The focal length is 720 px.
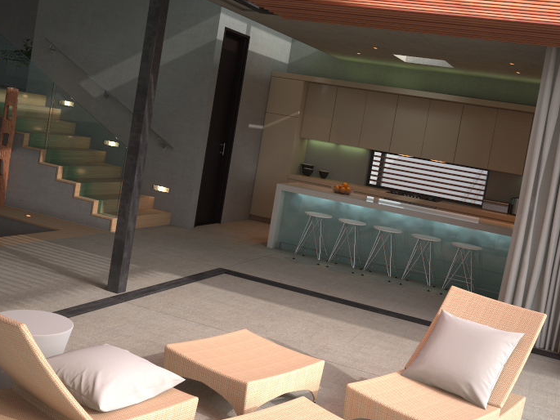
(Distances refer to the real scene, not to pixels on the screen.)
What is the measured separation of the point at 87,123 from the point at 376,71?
16.4ft

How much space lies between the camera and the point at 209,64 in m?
10.3

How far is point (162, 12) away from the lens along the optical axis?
628 centimetres

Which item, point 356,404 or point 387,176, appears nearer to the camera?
point 356,404

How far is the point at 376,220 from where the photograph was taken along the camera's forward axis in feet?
31.5

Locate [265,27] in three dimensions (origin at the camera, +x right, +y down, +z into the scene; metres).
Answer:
(-0.24, -2.96, 11.55)

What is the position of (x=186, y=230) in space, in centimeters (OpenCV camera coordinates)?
(-133, 28, 1042)

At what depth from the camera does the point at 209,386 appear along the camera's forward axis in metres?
4.35

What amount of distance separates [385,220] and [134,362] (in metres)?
6.19

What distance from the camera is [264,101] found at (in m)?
12.1

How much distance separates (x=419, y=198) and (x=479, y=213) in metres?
0.94

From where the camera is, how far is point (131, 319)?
5.94 metres

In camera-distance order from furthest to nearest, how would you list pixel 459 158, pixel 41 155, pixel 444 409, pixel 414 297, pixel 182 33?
pixel 459 158, pixel 182 33, pixel 41 155, pixel 414 297, pixel 444 409

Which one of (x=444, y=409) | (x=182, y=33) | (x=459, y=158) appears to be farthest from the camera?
(x=459, y=158)

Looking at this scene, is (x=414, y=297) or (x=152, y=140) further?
(x=152, y=140)

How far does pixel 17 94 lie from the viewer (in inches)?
385

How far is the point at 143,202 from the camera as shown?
1050cm

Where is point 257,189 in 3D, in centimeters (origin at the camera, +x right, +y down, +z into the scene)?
(-38, -35, 1234)

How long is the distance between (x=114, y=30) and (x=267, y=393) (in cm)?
799

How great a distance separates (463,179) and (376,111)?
180 centimetres

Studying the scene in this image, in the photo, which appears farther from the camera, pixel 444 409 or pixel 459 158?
pixel 459 158

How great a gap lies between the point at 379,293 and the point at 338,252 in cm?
117

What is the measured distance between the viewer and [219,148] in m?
11.3
